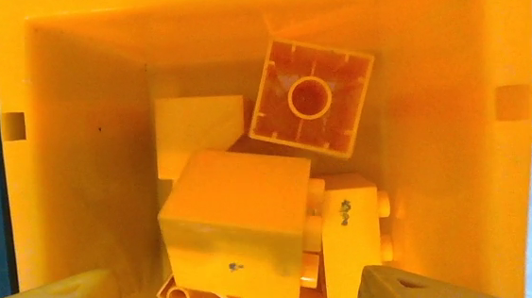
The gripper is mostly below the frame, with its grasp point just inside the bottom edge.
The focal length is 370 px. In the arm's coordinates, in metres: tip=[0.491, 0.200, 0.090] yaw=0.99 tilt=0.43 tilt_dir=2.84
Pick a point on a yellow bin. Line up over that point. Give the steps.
Yellow bin: pixel (76, 158)
Going straight down, the gripper lands at: (240, 279)
Offset right in the image ≈ -0.046 m
Offset up in the image ≈ 0.032 m
Image right, in the arm's axes = (cos(yaw), sin(yaw)) = (cos(0.99), sin(0.99)) = (0.549, 0.836)
Image up, in the arm's axes = (-sin(yaw), cos(yaw)) = (-0.836, 0.549)
Move = offset right * image right + offset up * image up = -0.046 * (0.549, 0.836) + 0.032 * (-0.836, 0.549) = (-0.052, -0.021) m
New position = tip + move = (0.491, 0.200) + (-0.052, -0.021) = (0.439, 0.179) m
Length of the move = sqrt((-0.052)^2 + (-0.021)^2) = 0.056 m
Already lined up (within 0.02 m)? 0.056 >= 0.02, so no
